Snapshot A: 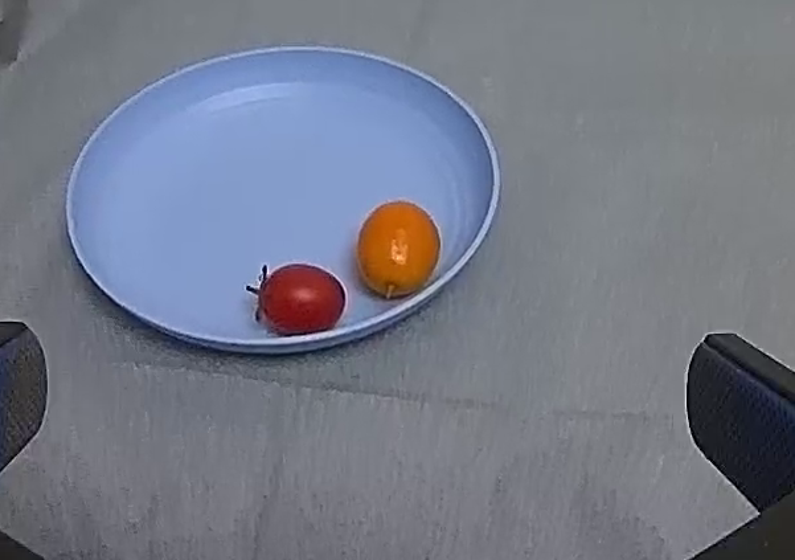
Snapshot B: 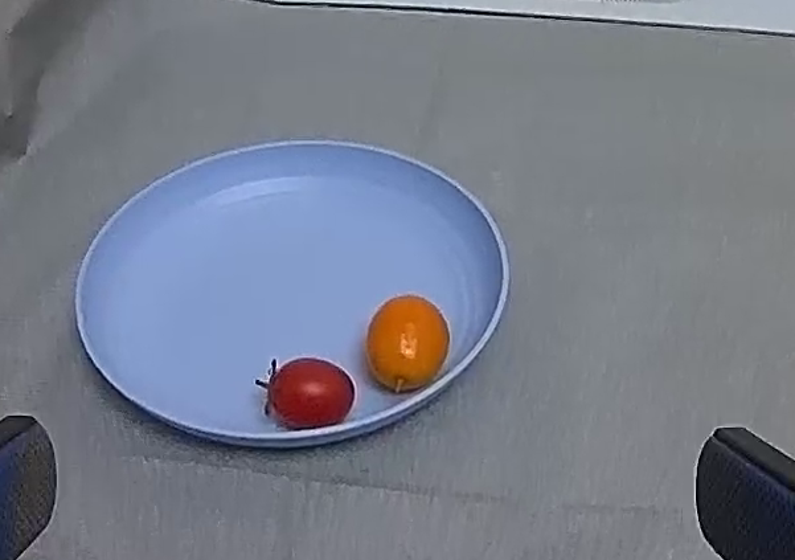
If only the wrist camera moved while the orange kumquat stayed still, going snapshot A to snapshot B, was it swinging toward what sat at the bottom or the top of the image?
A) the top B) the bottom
A)
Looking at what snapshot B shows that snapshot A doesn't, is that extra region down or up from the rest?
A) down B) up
B)
